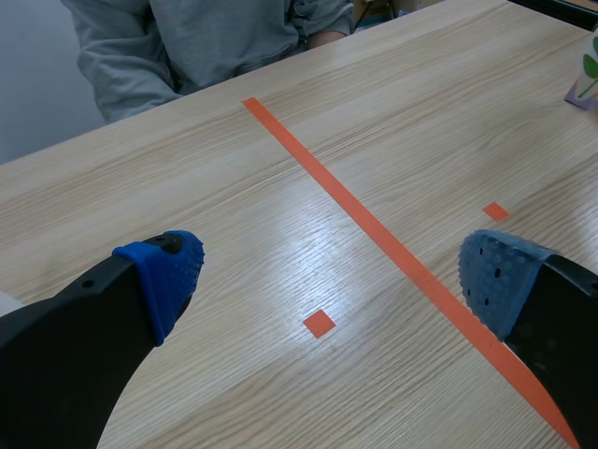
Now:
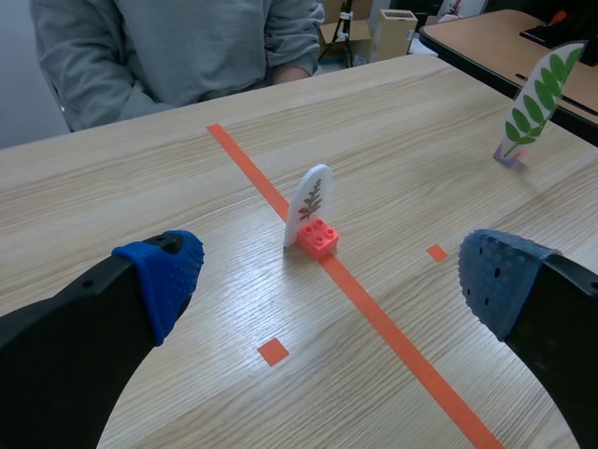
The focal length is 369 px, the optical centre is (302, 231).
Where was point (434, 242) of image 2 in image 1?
[491, 200]
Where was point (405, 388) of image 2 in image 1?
[462, 358]
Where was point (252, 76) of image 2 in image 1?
[285, 42]
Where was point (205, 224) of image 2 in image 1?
[245, 199]
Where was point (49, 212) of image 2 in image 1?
[101, 199]
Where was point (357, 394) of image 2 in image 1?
[409, 365]
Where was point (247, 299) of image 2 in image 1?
[290, 272]
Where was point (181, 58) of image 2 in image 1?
[213, 35]
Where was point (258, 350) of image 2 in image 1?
[303, 322]
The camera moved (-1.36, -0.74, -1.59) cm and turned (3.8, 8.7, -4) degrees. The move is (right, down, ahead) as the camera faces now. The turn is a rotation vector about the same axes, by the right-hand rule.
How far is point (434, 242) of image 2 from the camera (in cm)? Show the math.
In image 1: (491, 200)
Lens distortion: small
Without the rotation = (491, 200) rotated by (-3.8, -8.7, 4) degrees = (425, 236)
Disparity in x = 425 - 434 = -9 px, too small to triangulate
Depth by eye ≈ 42.3 cm
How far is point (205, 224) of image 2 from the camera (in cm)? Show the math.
In image 1: (245, 199)
Lens distortion: small
Without the rotation = (245, 199) rotated by (-3.8, -8.7, 4) degrees = (188, 217)
Disparity in x = 188 - 205 = -17 px
Pixels from centre = 188 - 302 = -114 px
Depth = (focal length * move right - pixels from centre * move ahead) / disparity = (369 * (-1.36) - (-114) * (-1.59)) / (-17) = (-501.84 - 181.26) / (-17) = -683.1 / (-17) = 40.2 cm
